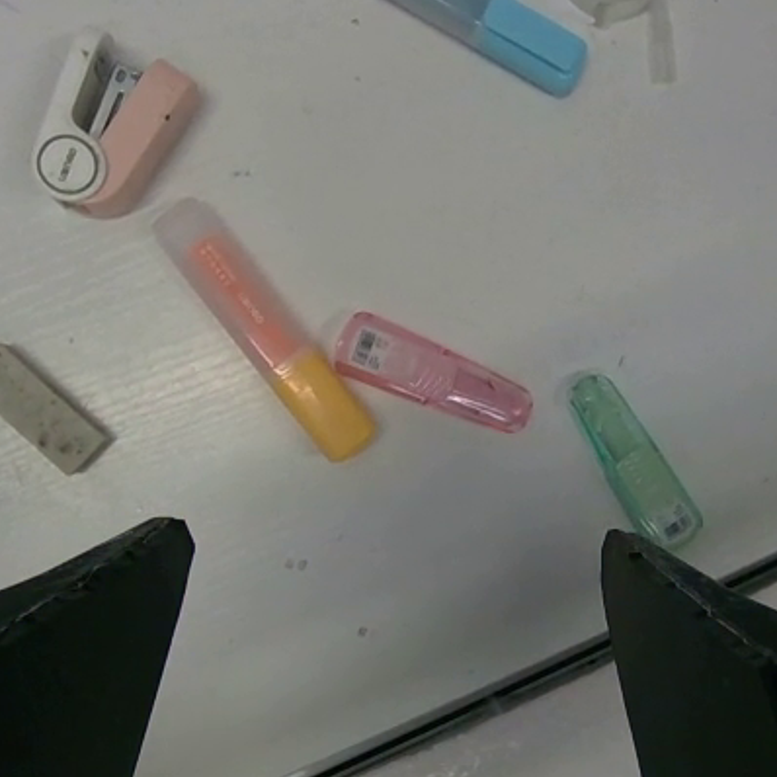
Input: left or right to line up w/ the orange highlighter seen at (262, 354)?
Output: left
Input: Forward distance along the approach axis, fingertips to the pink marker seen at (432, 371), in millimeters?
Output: 142mm
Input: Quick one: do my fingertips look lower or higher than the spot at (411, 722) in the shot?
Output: higher
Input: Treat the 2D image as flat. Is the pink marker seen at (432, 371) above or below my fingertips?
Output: above
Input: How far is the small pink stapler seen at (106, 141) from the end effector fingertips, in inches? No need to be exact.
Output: 8in
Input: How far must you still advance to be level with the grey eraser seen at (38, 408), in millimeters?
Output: 115mm
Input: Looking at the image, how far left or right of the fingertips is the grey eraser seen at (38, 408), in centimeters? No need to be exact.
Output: left by 14cm
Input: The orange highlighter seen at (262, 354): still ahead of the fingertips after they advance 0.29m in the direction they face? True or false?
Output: false
